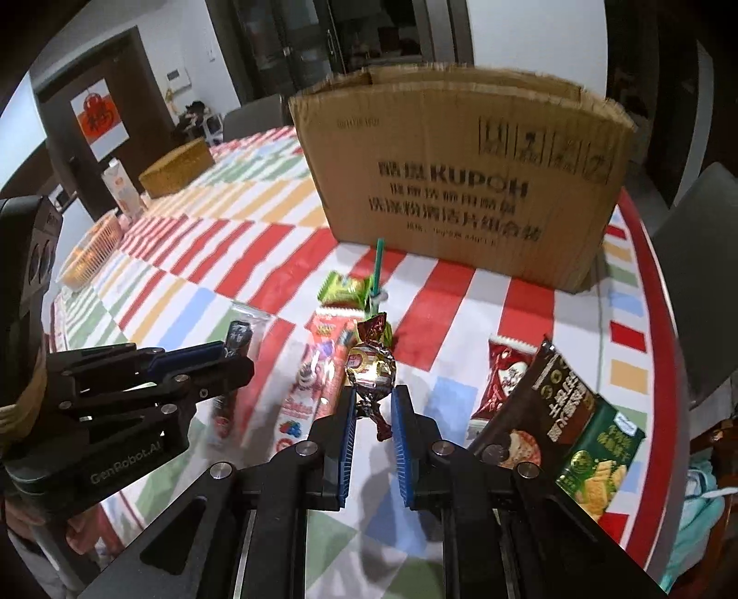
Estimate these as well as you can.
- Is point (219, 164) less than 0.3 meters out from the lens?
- No
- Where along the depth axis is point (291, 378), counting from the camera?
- It's about 0.20 meters away.
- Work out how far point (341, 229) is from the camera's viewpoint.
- Close to 0.26 meters.
